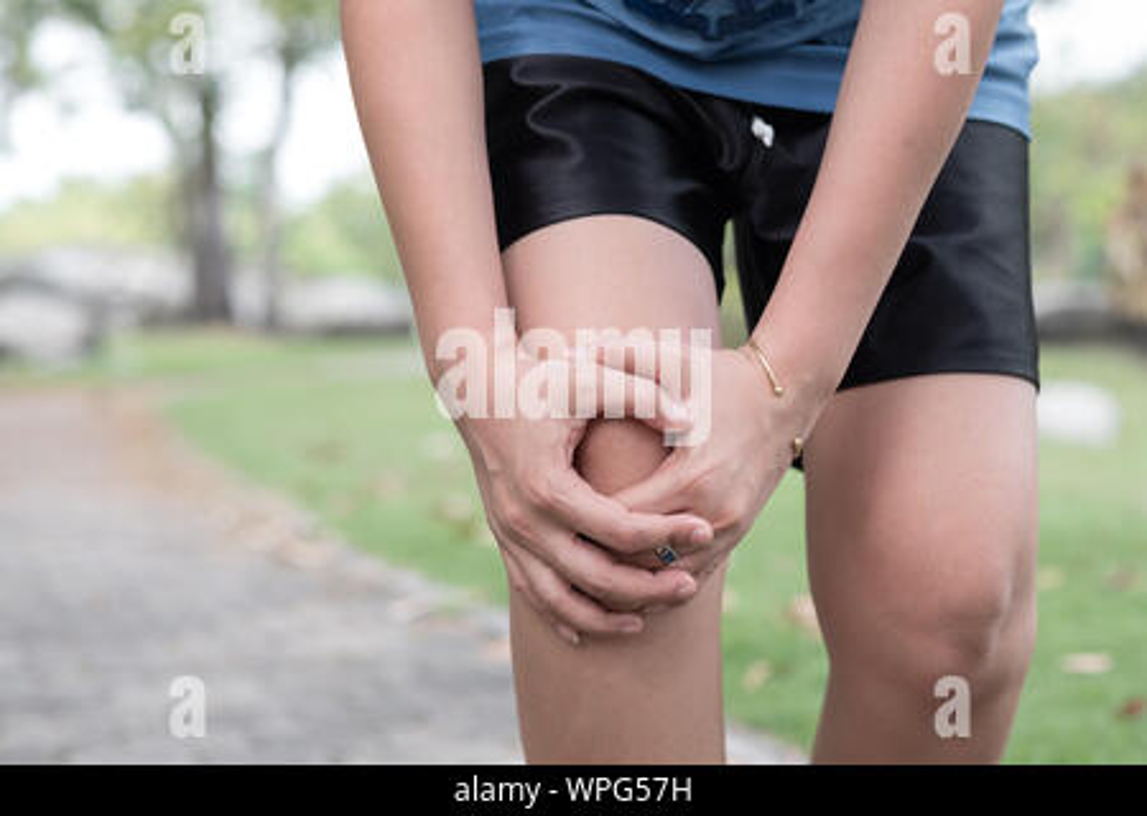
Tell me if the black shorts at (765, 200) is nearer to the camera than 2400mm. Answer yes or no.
yes
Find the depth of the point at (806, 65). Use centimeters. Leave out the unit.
133
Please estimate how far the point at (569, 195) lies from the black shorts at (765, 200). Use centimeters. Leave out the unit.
18
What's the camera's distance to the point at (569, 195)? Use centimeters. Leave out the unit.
122
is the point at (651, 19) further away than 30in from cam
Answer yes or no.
yes
